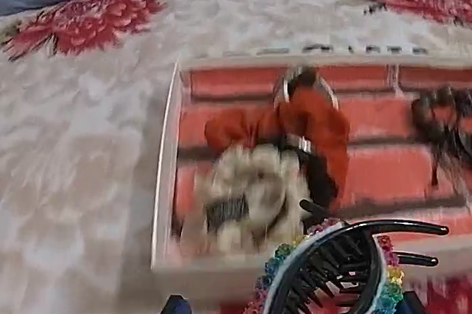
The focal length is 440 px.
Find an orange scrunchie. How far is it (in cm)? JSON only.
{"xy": [308, 117], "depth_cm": 27.5}
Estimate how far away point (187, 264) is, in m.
0.202
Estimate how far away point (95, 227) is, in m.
0.263
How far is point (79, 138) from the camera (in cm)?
33.5
